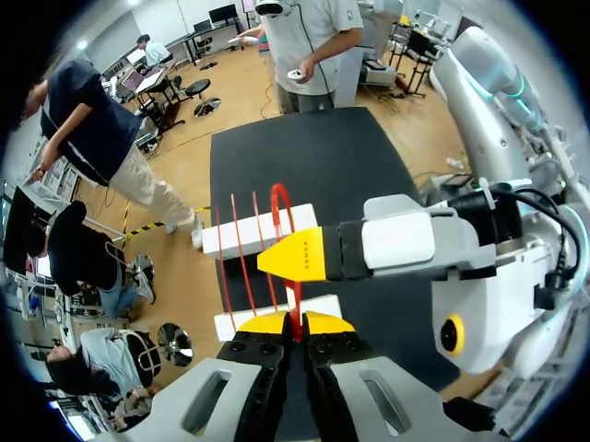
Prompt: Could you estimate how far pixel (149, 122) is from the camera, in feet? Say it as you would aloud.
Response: Five feet

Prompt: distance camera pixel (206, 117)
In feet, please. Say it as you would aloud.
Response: Six feet

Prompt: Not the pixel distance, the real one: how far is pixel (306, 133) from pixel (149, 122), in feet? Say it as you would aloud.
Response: Seven feet

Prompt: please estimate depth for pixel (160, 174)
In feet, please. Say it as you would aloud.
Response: Five feet

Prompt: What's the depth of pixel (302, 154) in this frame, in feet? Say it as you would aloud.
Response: Two feet

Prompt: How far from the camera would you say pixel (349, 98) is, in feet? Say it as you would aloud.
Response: Five feet

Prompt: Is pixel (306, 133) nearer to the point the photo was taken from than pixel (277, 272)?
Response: Nope

